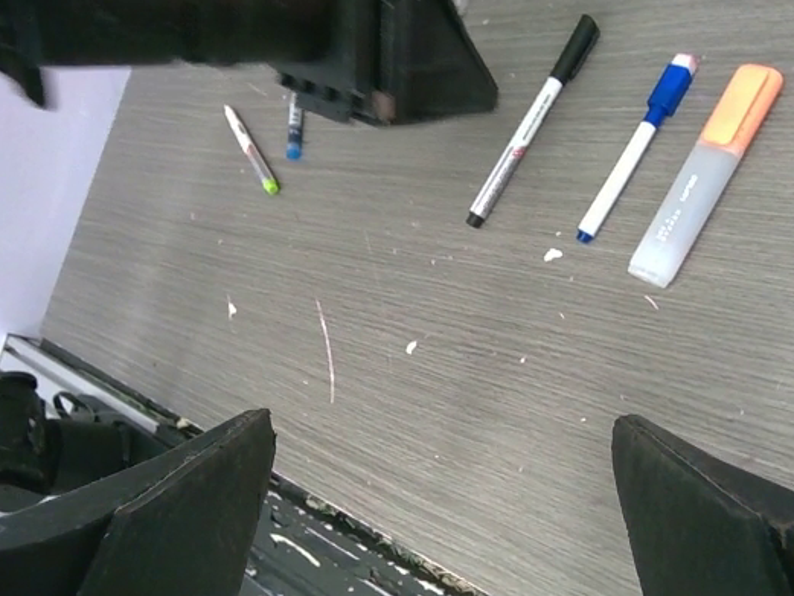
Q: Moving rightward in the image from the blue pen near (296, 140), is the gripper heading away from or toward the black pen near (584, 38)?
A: toward
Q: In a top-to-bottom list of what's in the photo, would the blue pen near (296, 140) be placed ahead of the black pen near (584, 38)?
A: no
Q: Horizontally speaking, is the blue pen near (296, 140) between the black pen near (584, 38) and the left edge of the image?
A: yes
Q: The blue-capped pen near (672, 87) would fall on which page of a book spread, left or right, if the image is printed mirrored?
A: left
